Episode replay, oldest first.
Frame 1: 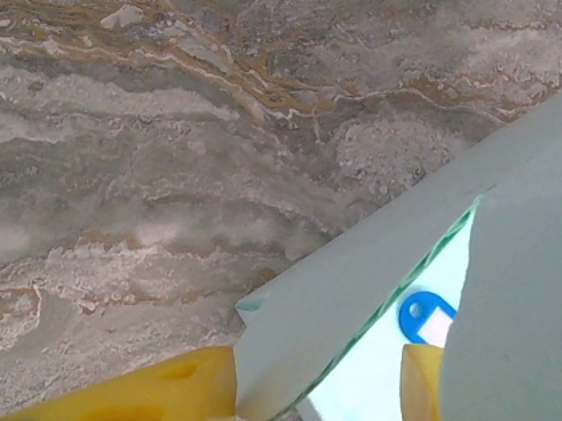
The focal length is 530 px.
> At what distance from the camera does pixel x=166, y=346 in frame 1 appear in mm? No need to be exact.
188 mm
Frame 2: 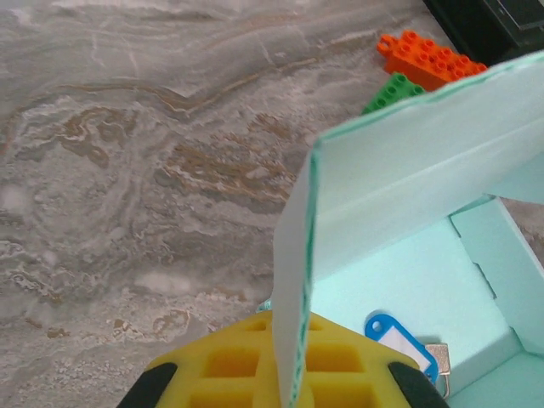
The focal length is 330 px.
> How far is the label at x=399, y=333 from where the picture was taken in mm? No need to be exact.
200 mm
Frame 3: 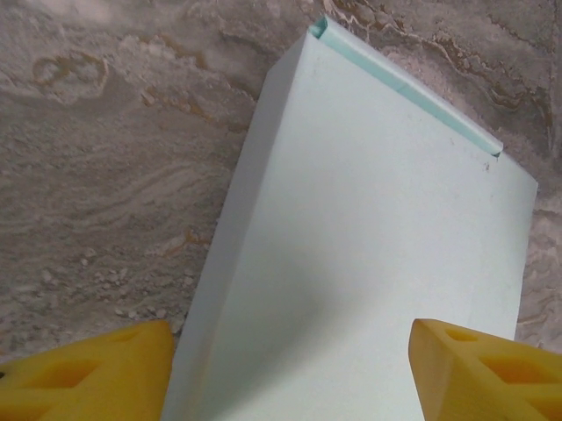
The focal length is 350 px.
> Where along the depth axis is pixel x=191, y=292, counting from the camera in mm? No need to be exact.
129 mm
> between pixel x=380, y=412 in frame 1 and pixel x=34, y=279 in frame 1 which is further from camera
pixel x=380, y=412 in frame 1
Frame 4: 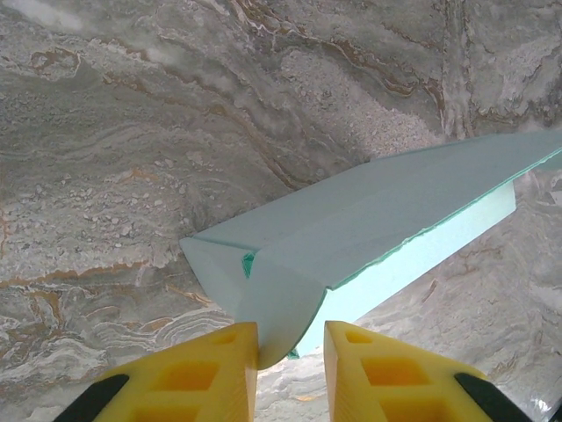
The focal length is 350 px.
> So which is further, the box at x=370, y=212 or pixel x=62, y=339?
pixel x=62, y=339
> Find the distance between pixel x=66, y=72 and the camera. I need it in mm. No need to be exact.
179 mm
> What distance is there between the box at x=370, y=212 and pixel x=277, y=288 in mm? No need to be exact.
45 mm
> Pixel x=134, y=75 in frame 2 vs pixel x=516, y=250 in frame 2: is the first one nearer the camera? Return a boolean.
false
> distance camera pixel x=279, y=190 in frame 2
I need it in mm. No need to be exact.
239 mm
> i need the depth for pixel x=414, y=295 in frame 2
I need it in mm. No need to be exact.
213 mm
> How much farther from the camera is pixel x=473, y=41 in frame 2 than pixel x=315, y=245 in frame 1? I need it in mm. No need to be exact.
89 mm
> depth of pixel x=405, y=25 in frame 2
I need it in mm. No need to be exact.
317 mm
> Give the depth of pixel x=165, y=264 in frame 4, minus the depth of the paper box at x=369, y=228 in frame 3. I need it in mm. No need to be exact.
82 mm
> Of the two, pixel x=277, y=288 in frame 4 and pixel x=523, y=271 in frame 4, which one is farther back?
pixel x=523, y=271 in frame 4
